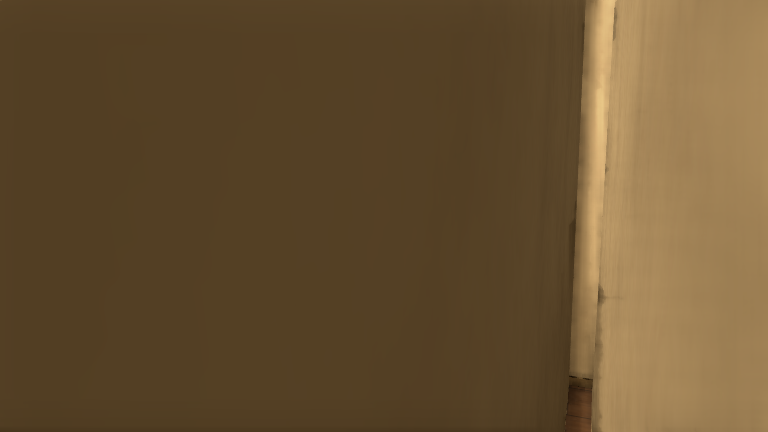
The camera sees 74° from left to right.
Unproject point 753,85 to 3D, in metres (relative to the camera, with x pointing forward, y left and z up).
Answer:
(0.195, -0.141, 0.050)

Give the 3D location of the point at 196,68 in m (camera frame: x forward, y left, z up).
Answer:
(0.089, 0.033, 0.026)

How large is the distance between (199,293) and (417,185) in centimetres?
12.5

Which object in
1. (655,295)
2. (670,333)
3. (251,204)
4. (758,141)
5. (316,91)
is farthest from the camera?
(655,295)

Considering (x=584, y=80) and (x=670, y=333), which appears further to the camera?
(x=584, y=80)

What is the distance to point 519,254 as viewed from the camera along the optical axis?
0.522 meters

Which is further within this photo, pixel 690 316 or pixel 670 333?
pixel 670 333

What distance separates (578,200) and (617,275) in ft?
5.322

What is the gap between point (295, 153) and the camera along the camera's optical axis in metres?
0.120

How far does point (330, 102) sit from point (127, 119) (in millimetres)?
65

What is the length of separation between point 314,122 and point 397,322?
0.092 metres

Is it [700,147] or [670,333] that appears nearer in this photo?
[700,147]

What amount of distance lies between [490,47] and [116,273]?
0.301 m

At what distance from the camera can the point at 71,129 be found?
0.069 m

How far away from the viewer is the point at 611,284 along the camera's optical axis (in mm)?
1235

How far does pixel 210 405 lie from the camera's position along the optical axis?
0.097 metres

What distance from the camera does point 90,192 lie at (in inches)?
2.82

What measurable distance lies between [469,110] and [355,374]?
175 mm

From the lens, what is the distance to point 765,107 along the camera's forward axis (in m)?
0.180

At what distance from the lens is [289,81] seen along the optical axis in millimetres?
117

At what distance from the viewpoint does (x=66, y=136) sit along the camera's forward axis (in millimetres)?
68

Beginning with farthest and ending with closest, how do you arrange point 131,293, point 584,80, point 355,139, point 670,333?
point 584,80 → point 670,333 → point 355,139 → point 131,293

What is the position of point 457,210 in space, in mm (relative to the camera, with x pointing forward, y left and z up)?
(270, -39, 3)
